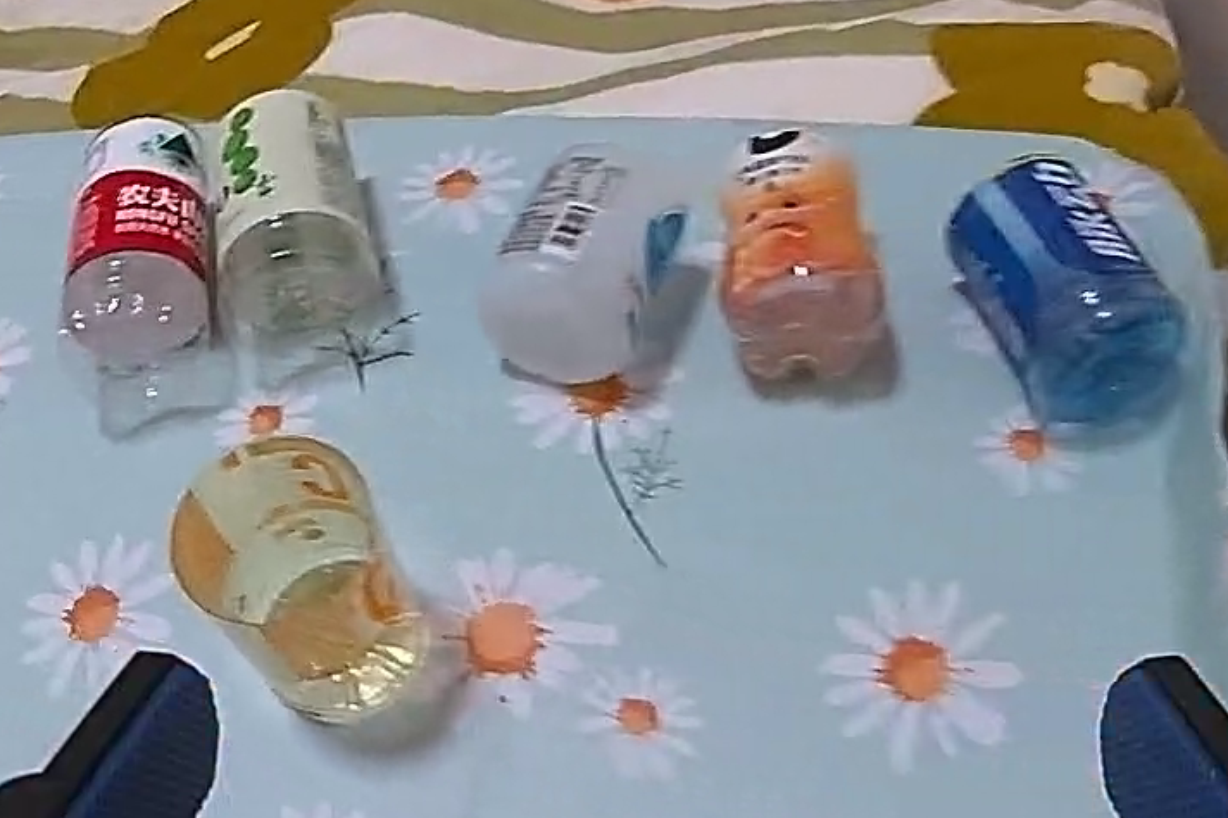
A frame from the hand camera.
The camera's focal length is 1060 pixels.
In comparison with the white bottle @ (583, 261), is the orange bottle @ (804, 292) positioned left or right in the photo?
Answer:
right
Is the white bottle @ (583, 261) narrow enough for a 0.02 m grip? Reply YES or NO.
Answer:
NO
Is the orange bottle @ (804, 292) too wide to grasp if the fingers open to 0.11 m? Reply YES or NO.
Answer:
NO
